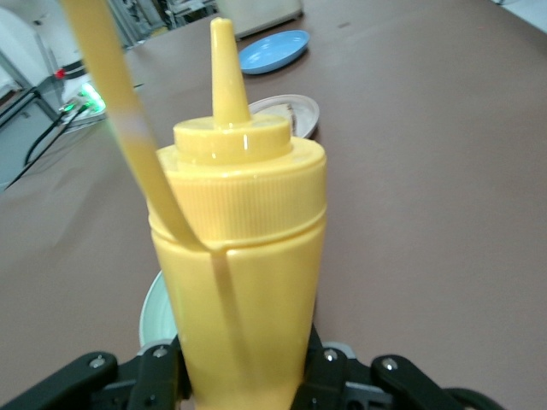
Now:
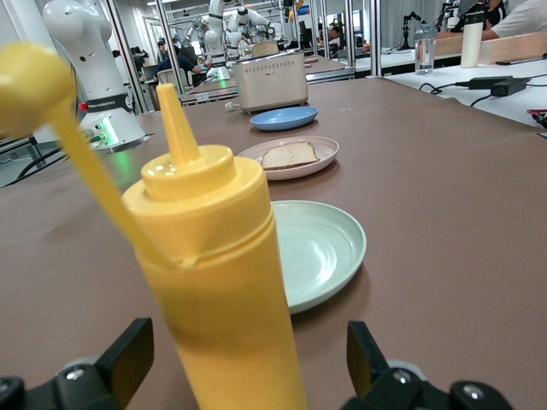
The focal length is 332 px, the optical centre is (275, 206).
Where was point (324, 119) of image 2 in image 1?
[317, 47]
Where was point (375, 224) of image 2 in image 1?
[340, 241]
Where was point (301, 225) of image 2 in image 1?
hidden
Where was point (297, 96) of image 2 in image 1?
[290, 8]
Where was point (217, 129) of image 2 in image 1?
[203, 73]
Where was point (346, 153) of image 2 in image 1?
[331, 113]
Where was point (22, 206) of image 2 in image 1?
[29, 208]
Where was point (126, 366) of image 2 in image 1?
on the gripper
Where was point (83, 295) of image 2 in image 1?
[78, 337]
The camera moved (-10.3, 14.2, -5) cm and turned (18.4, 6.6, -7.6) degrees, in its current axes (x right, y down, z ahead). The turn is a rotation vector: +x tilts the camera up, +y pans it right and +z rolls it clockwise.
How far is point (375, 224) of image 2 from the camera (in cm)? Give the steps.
Same point in image 1: (340, 241)
Lens distortion: small
With the camera's turn undone = (340, 241) rotated by (-18.4, -6.6, 7.6) degrees = (292, 362)
Shift in y = 362 - 224 = 138 px
Pixels from centre = 362 - 206 = 156 px
Depth = (focal length * move down - pixels from centre * move ahead) / shift = (332 * 14.2 - 156 * (-5)) / 138 = (4714.4 - (-780)) / 138 = 5494.4 / 138 = 39.8 cm
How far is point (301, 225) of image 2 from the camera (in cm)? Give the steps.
Same point in image 1: hidden, so can't triangulate
Depth by eye: about 40.9 cm
